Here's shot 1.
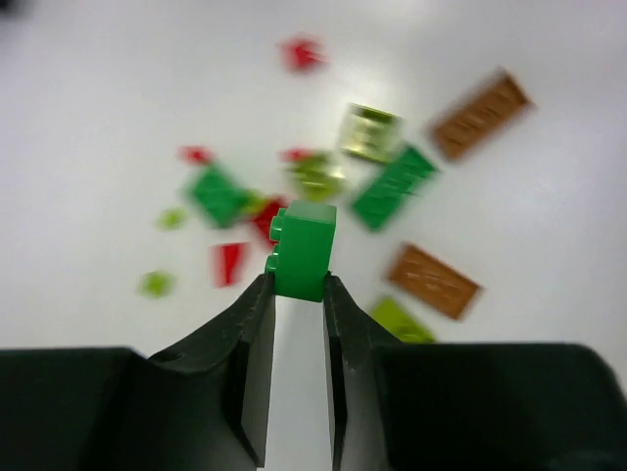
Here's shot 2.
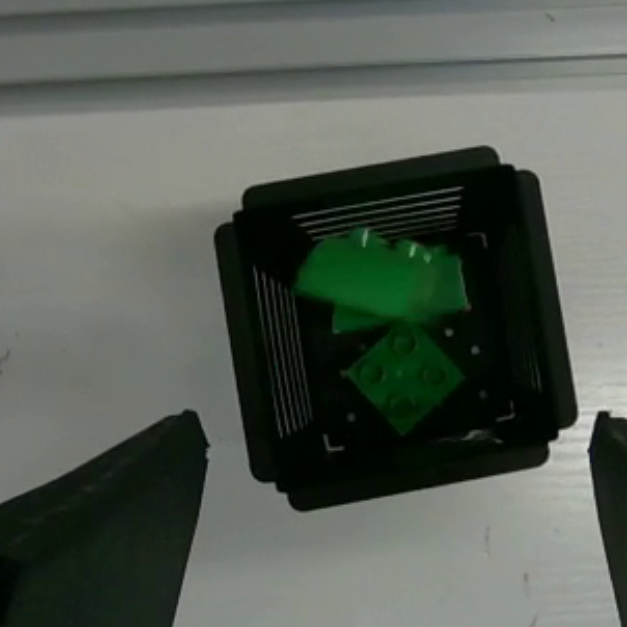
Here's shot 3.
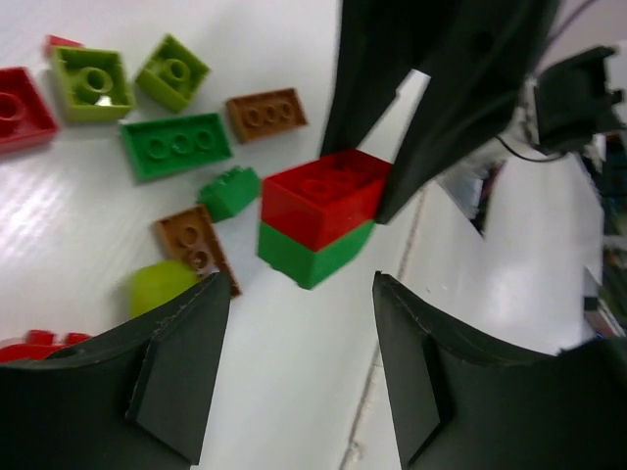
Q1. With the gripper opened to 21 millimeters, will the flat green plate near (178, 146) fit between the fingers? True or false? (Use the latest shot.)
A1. false

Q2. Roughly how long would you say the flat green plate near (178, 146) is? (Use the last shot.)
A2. 65 millimeters

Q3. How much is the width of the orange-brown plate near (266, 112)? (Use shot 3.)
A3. 31 millimeters

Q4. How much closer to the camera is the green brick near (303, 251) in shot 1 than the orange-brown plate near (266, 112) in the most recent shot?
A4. 148 millimeters

